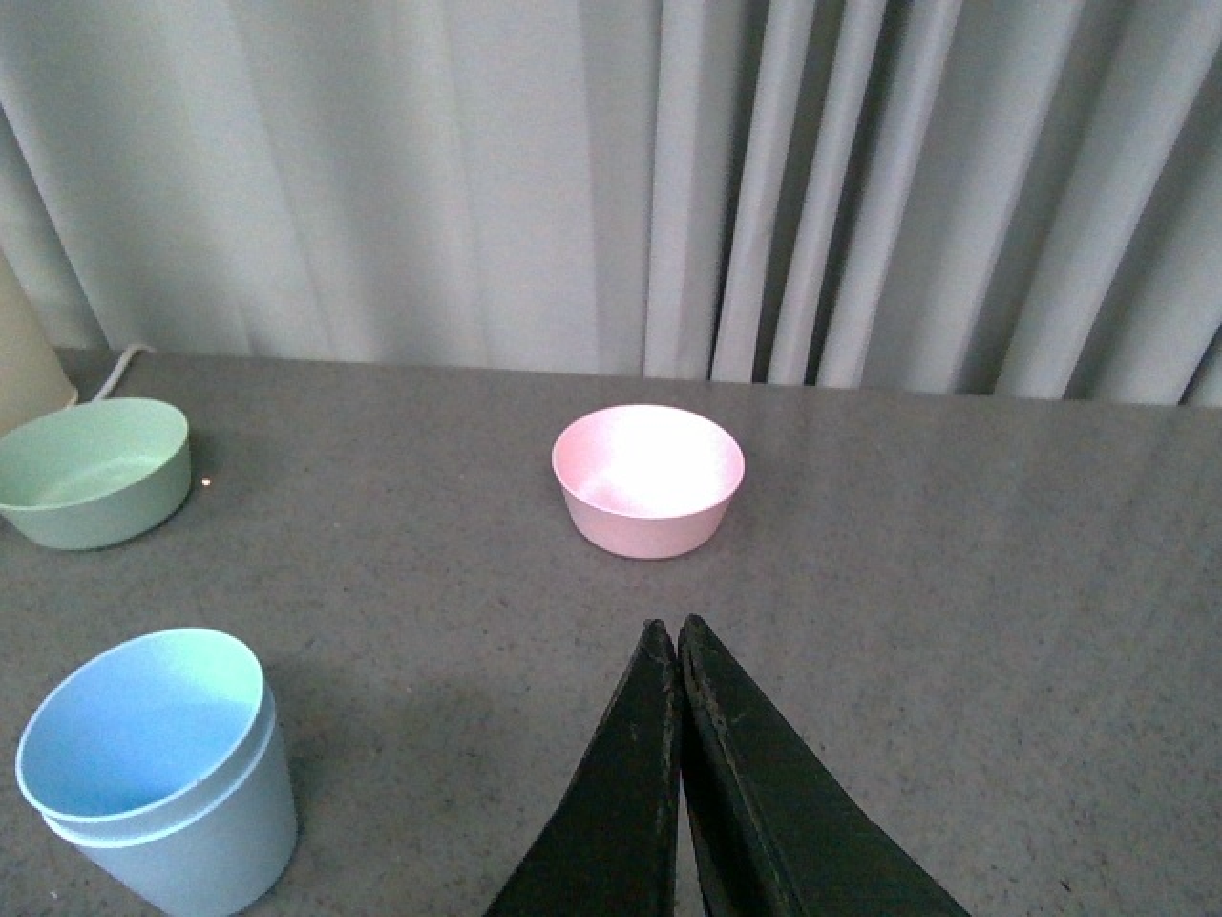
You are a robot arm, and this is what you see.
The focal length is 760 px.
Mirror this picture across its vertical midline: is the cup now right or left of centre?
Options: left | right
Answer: right
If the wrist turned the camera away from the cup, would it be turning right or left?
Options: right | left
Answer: right
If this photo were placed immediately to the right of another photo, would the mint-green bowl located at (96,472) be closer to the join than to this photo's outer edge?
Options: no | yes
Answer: yes
